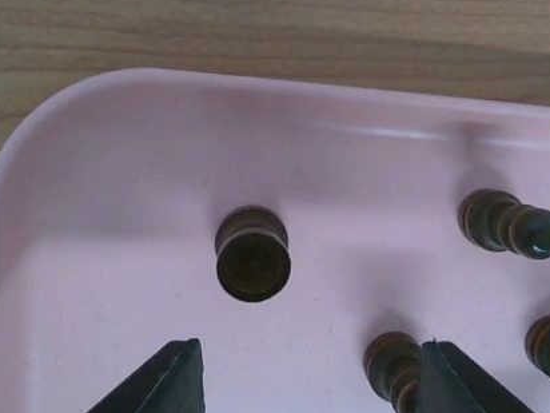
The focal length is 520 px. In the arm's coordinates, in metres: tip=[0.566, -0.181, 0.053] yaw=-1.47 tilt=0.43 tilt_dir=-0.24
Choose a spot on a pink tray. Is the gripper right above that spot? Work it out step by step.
Pink tray: at (114, 186)
Going straight down, the gripper lands at: (292, 323)
Offset right in the picture ~ -0.041 m
Offset up in the picture ~ 0.033 m
Picture right, in the arm's axes = (cos(yaw), sin(yaw)) = (cos(-1.47), sin(-1.47)) = (0.101, -0.995)
Picture up, in the arm's axes = (-sin(yaw), cos(yaw)) = (0.995, 0.101)
Move = offset right * picture right + offset up * picture up = -0.041 * (0.101, -0.995) + 0.033 * (0.995, 0.101) = (0.029, 0.044) m
New position = tip + move = (0.566, -0.181) + (0.029, 0.044) = (0.595, -0.137) m
Length of the move = sqrt(0.029**2 + 0.044**2) = 0.053 m
Lined up (within 0.02 m)? 0.053 >= 0.02, so no
